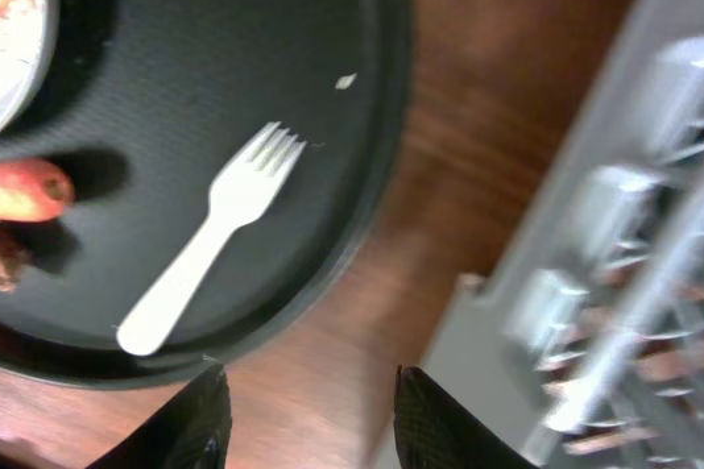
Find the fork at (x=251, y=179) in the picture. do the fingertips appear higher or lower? Lower
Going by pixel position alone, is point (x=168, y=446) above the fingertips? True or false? False
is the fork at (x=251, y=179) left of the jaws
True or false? True
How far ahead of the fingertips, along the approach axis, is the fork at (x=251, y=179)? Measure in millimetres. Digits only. 131
